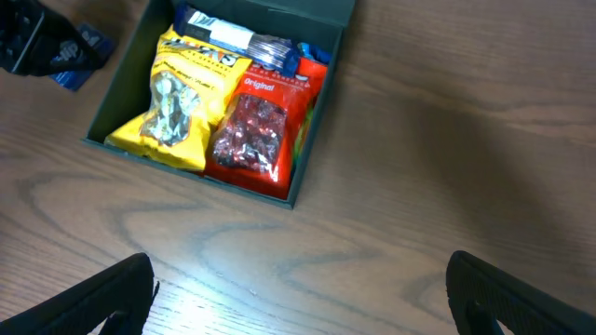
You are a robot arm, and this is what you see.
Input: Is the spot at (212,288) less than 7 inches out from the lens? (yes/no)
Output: no
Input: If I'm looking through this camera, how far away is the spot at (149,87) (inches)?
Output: about 13.3 inches
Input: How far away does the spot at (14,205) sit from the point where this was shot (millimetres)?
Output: about 338 millimetres
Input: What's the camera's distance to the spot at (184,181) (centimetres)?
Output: about 34.2 centimetres
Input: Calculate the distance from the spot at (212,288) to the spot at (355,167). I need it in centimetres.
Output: about 20.3 centimetres
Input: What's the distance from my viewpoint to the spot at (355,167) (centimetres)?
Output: about 34.5 centimetres
